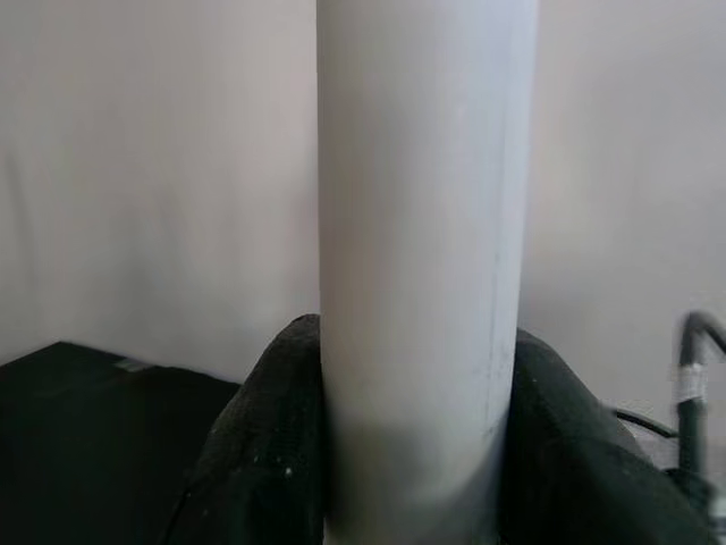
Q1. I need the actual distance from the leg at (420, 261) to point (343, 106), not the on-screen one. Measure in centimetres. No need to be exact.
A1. Around 2 centimetres, point to point.

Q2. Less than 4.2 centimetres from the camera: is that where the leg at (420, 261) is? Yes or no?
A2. No.

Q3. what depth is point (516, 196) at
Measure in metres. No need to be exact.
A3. Close to 0.06 metres.

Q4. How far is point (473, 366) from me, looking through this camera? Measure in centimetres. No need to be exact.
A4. Roughly 6 centimetres from the viewpoint.

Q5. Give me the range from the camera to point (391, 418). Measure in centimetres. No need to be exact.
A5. Maybe 6 centimetres.

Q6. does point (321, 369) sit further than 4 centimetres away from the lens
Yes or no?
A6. Yes.

